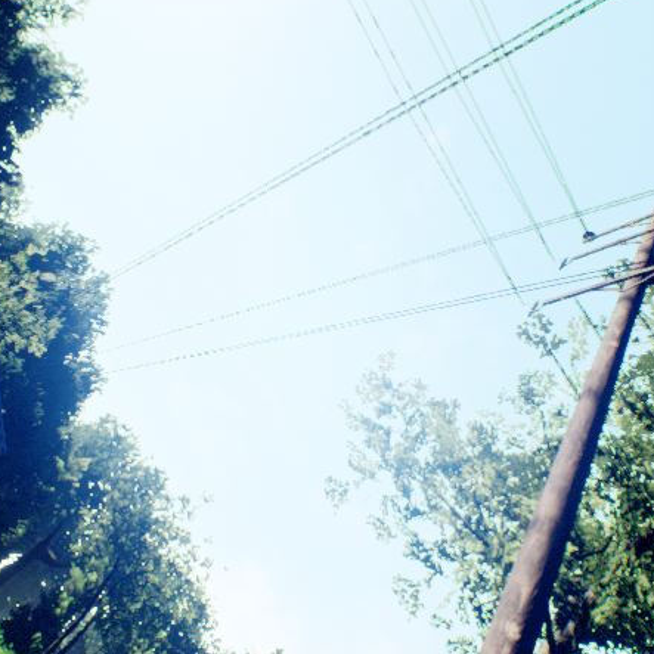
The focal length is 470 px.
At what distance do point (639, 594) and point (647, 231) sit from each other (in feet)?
22.4

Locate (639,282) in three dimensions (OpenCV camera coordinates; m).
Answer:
(3.49, -0.52, 5.68)

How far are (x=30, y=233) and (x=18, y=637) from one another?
2213 inches

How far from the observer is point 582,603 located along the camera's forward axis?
11613 mm

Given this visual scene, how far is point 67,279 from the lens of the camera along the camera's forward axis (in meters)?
74.9

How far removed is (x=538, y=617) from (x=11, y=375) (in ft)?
199

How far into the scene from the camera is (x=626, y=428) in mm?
9811

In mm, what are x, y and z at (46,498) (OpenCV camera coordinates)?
(-45049, 27172, 72355)

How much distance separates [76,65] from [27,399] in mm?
42592

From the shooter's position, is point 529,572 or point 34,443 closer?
point 529,572

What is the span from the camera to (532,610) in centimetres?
268

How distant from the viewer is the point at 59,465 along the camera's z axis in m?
75.1

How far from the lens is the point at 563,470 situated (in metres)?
3.47

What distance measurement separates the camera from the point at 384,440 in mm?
21771

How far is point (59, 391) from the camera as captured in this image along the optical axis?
5712 centimetres

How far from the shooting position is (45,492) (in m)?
72.6

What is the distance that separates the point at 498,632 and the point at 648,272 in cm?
482

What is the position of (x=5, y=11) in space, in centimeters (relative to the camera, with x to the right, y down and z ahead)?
(-3343, -3275, 4481)

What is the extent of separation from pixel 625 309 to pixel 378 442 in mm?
16998
